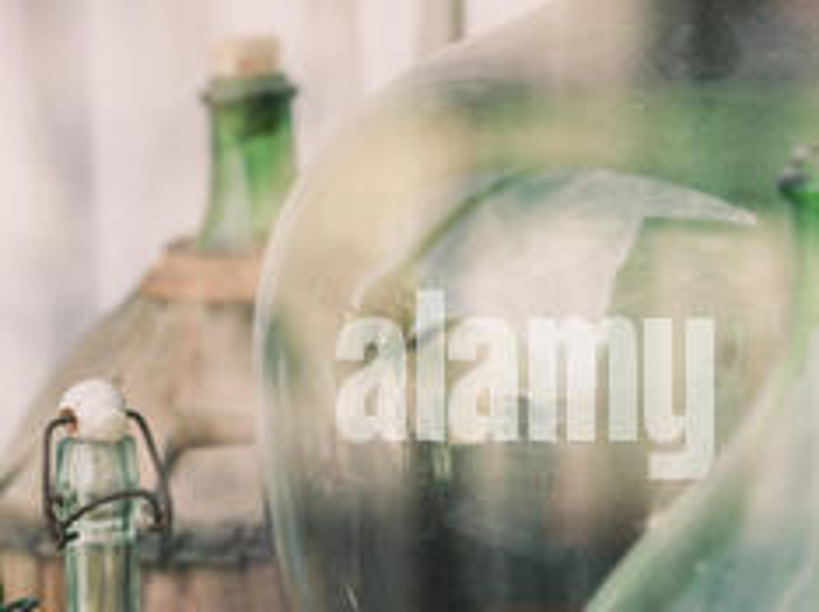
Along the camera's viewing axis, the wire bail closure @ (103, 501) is 2.040 meters out.
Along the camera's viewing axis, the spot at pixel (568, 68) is 2.012 meters out.
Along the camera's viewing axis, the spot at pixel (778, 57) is 1.990 meters out.
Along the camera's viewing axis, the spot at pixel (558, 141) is 1.986 meters out.
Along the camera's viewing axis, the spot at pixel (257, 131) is 2.340 meters out.
